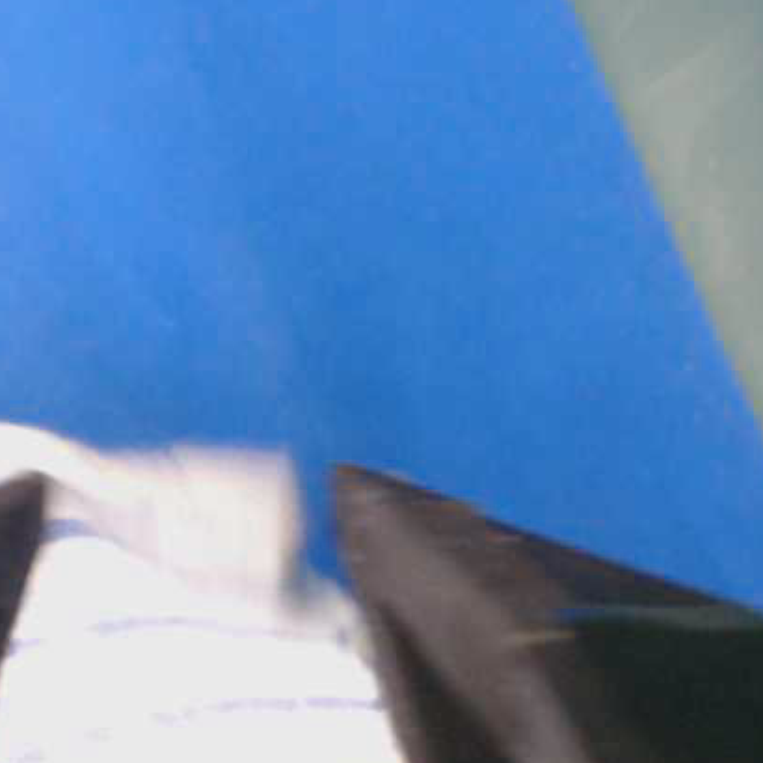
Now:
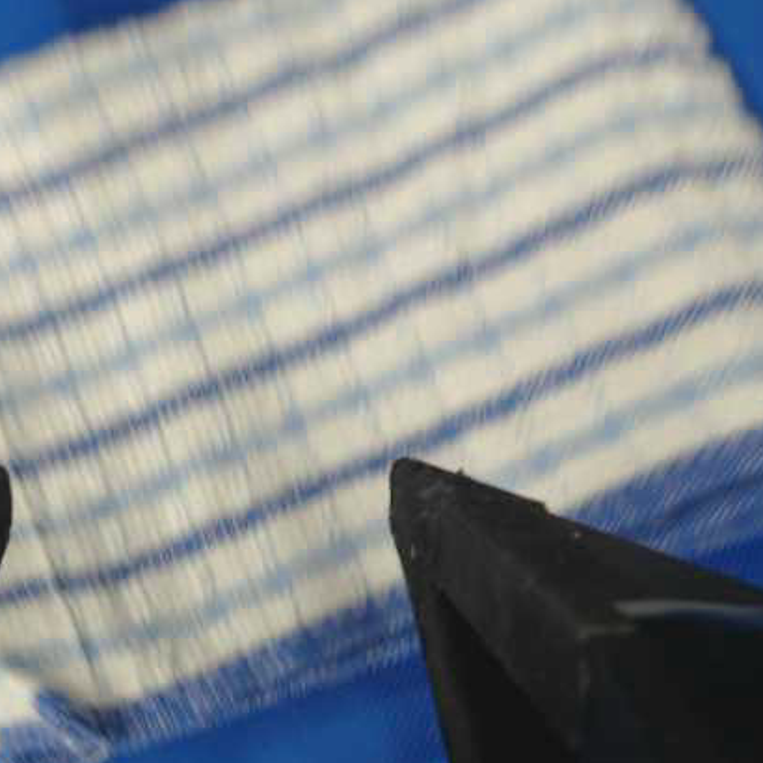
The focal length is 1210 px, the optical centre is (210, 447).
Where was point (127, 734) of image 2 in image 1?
out of view
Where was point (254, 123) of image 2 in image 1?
out of view
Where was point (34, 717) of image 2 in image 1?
out of view
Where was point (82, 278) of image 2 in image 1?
out of view
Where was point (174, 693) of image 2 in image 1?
out of view
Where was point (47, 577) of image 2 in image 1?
out of view
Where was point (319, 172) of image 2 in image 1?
out of view
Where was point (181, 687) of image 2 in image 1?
out of view
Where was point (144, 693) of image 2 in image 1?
out of view
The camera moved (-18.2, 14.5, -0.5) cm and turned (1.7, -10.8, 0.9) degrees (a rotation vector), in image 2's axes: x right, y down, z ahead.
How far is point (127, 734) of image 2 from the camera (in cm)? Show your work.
Same point in image 1: out of view, so can't triangulate
Depth by eye ≈ 22.5 cm
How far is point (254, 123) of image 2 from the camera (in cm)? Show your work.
Same point in image 1: out of view, so can't triangulate
Depth by eye ≈ 26.0 cm
